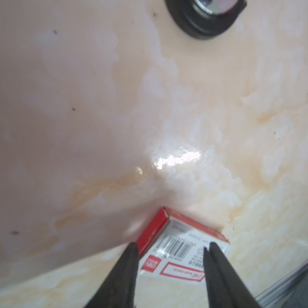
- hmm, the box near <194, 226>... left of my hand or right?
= right
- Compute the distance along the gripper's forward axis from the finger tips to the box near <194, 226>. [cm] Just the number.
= 1.6
